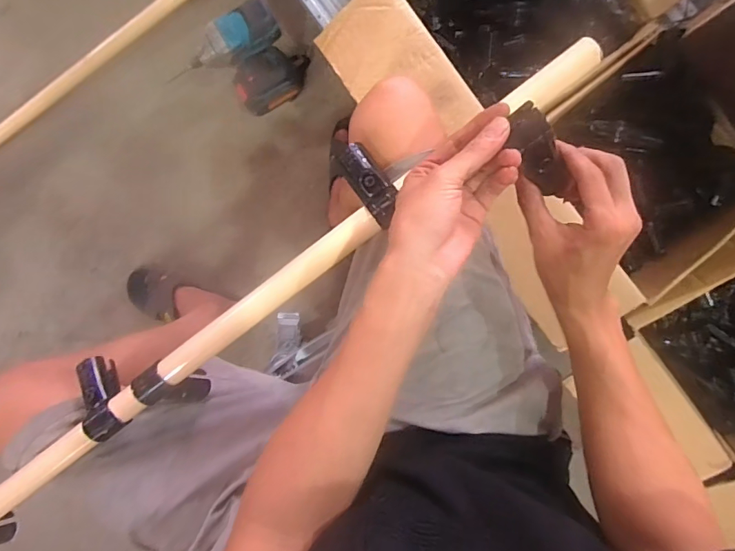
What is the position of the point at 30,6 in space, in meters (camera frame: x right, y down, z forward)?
(-0.712, -0.569, 0.981)

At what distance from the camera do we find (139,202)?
969 mm

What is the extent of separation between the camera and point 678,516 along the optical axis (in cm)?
35.7

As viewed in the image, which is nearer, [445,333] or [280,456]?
[280,456]

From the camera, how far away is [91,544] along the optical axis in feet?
3.720

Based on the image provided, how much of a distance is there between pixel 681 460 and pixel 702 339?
1.755ft

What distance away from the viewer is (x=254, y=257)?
0.940m

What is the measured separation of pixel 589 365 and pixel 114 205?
0.951 metres

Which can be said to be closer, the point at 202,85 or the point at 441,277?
the point at 441,277

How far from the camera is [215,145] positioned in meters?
0.941

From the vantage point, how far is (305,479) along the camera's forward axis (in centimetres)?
33.6

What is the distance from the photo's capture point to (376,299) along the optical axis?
1.124 ft

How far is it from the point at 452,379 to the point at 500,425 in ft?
0.206

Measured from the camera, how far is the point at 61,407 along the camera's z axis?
488mm

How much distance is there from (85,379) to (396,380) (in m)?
0.317

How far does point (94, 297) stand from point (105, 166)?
0.274 metres

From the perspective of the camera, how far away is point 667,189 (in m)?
0.713

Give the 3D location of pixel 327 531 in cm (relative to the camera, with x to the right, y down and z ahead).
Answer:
(-2.9, 18.7, 33.9)

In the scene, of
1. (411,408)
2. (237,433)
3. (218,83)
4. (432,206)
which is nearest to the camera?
(432,206)

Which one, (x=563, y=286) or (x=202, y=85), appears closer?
(x=563, y=286)

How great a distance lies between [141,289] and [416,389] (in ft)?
2.328

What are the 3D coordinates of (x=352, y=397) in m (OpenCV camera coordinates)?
(-0.011, 0.090, 0.343)

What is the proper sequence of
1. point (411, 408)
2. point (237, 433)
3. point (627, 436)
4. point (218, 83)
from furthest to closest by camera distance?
point (218, 83)
point (237, 433)
point (411, 408)
point (627, 436)
